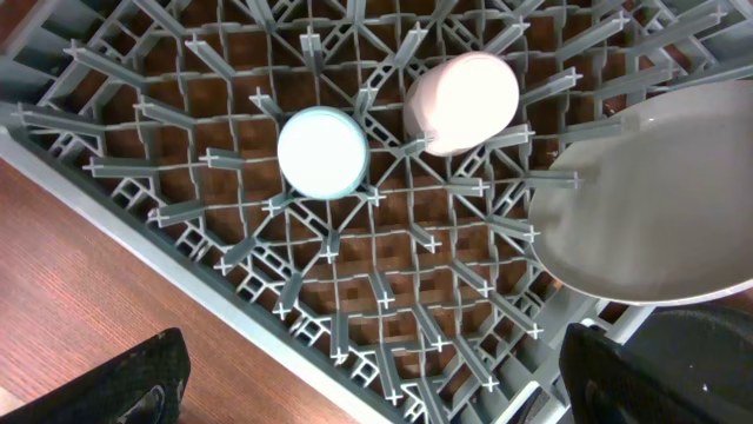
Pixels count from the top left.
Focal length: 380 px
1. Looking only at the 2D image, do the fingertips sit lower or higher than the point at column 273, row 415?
higher
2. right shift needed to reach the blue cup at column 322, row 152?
nope
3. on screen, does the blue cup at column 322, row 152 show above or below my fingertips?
above
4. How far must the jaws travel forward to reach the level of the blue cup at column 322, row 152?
16.8 cm
